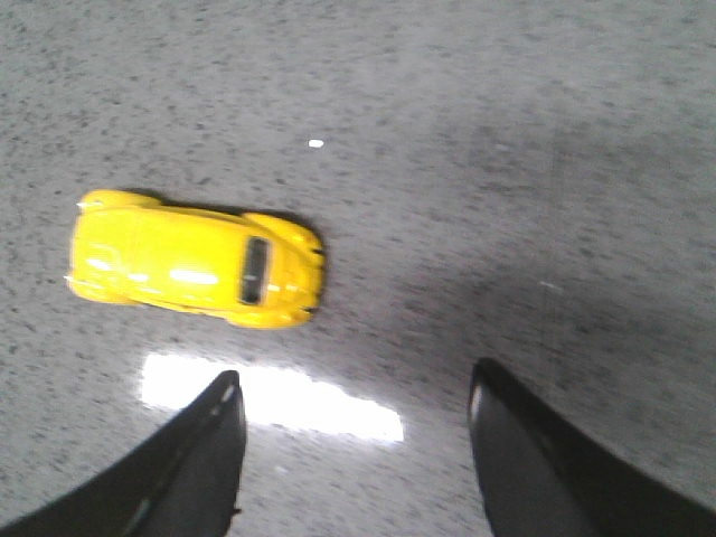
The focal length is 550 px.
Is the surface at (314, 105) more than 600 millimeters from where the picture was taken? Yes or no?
no
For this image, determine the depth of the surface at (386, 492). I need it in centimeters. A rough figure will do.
23 centimeters
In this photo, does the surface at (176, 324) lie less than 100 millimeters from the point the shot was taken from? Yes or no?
no
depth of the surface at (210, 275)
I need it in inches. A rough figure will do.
8 inches
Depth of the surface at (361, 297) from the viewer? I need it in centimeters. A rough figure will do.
24 centimeters
